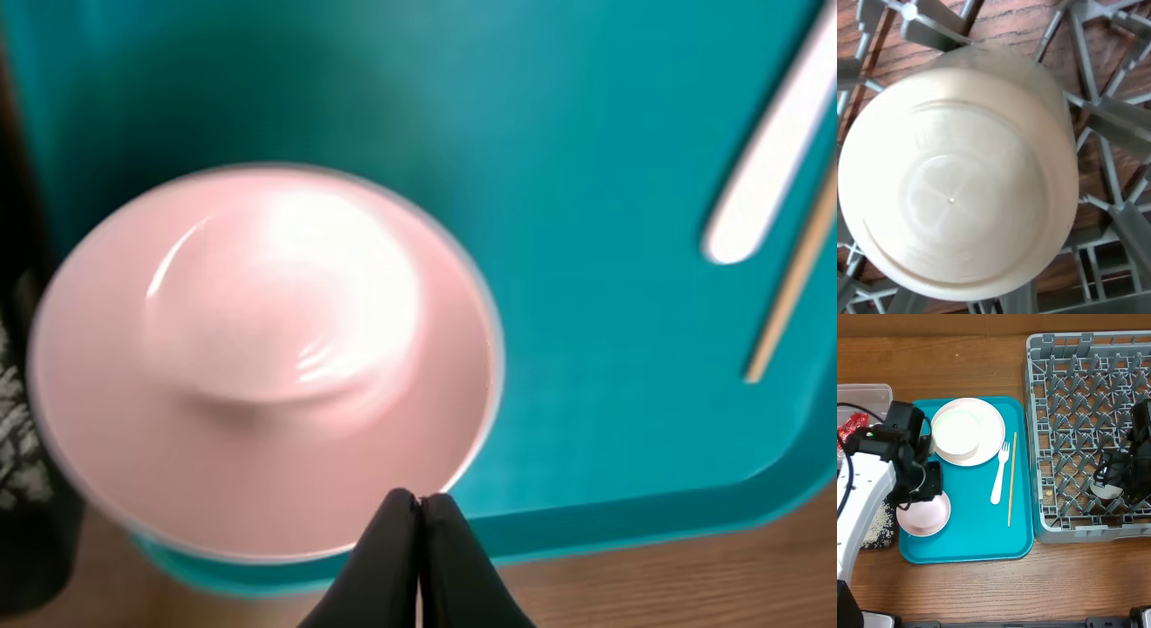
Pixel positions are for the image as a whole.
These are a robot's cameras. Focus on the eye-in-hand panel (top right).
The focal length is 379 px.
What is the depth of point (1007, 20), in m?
0.176
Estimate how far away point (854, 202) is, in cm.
8.7
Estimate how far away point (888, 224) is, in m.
0.086
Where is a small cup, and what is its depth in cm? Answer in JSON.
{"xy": [957, 185], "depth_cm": 8.1}
